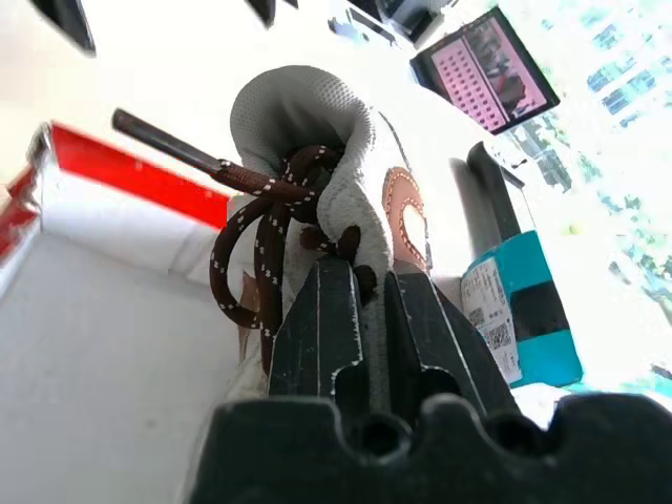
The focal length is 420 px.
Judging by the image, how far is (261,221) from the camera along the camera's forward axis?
105 mm

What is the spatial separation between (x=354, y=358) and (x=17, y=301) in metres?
0.182

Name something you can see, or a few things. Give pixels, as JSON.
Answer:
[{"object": "sneaker", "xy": [315, 179]}]

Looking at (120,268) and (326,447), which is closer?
(326,447)

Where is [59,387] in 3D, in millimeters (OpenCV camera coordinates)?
(-114, 57, 172)

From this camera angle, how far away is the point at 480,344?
70 millimetres

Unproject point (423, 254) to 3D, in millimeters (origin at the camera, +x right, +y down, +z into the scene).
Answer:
(25, 1, 111)

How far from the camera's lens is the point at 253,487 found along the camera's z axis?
49 millimetres

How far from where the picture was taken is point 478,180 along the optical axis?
559 millimetres

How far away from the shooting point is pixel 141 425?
18.1 centimetres

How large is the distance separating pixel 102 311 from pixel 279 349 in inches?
6.38

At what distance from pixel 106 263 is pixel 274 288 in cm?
14.3

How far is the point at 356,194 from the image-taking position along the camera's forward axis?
90mm

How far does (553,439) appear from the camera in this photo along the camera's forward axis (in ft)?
0.183

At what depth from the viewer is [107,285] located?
20.2 centimetres

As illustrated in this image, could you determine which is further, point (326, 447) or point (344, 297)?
point (344, 297)

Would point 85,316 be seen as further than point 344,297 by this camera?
Yes
